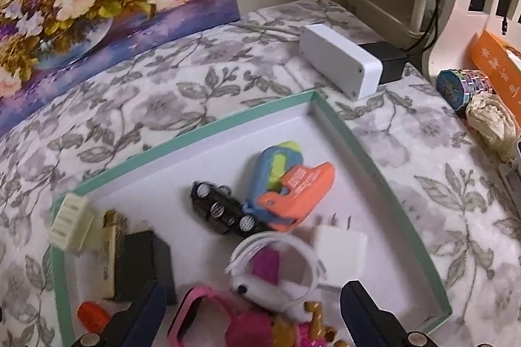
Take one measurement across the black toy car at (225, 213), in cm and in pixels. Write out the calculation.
Actual size ≈ 3.0 cm
Edge pixels: (211, 228), (238, 200)
Apparent size = √((238 − 211)² + (228 − 200)²) = 39 px
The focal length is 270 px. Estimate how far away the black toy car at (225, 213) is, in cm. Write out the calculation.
Distance = focal length × actual size / apparent size = 270 × 3.0 / 39 = 20.8 cm
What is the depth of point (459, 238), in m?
0.19
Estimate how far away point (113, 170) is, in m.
0.23
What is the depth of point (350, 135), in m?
0.21
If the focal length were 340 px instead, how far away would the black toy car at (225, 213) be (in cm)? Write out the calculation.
Distance = focal length × actual size / apparent size = 340 × 3.0 / 39 = 26.2 cm
